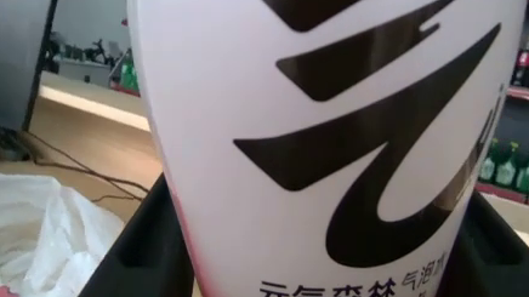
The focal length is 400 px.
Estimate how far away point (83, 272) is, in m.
0.374
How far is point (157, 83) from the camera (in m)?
0.062
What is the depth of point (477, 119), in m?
0.064
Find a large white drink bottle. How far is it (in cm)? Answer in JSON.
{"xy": [323, 51], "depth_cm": 5.2}
